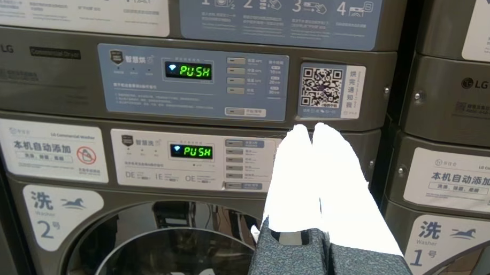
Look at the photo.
Operator: From the gripper camera's point of view, where exactly is the display? Please answer with x, y, z in meters using the axes x right, y down, z forward.
Robot: (-0.160, -0.122, 0.525)
Operator: Find the dryer drum in the camera frame (x right, y down, z forward) and report its coordinates in meters.
Robot: (-0.254, 0.231, 0.707)
Operator: Camera-frame coordinates of the QR code sticker (x right, y down, z forward), in meters?
Robot: (0.060, -0.111, 0.542)
